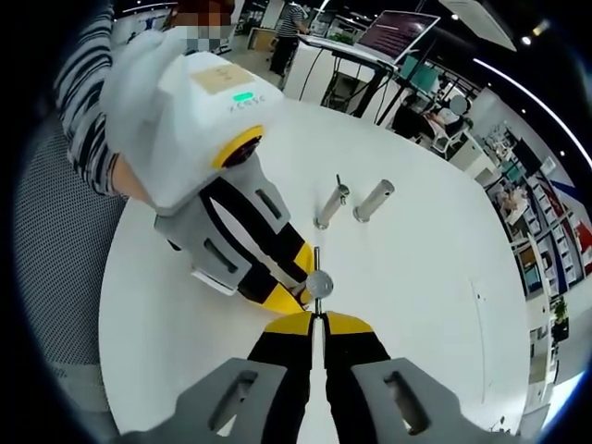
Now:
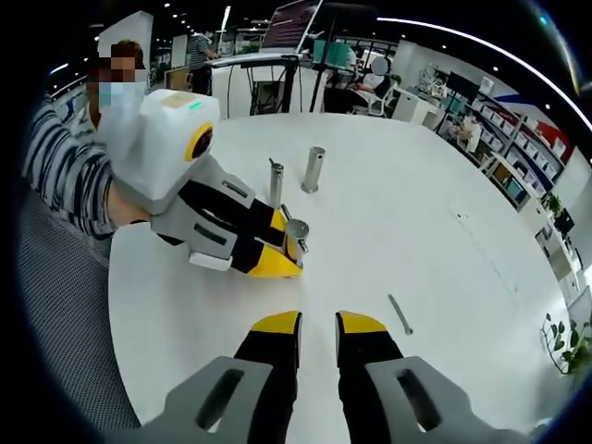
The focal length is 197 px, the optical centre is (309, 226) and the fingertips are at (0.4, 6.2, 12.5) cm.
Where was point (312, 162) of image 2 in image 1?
[376, 194]
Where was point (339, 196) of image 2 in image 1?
[385, 238]
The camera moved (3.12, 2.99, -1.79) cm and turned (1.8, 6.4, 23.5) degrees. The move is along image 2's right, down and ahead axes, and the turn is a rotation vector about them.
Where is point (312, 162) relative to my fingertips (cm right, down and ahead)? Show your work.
In image 1: (376, 194)
Lens distortion: too large to triangulate
Depth: about 24.6 cm
Right of the camera: about 0.4 cm
Down from the camera: about -8.3 cm
Offset = (right, down, depth) - fingertips = (0.4, -8.3, 24.6) - (0.4, 6.2, 12.5) = (0.0, -14.5, 12.1) cm
Would closing now pinch that exact spot? no
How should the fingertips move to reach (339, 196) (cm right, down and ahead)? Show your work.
In image 1: (385, 238)
Lens distortion: too large to triangulate
Depth: about 28.7 cm
Right of the camera: about 4.6 cm
Down from the camera: about -4.4 cm
Offset = (right, down, depth) - fingertips = (4.6, -4.4, 28.7) - (0.4, 6.2, 12.5) = (4.2, -10.6, 16.2) cm
Would closing now pinch that exact spot? no
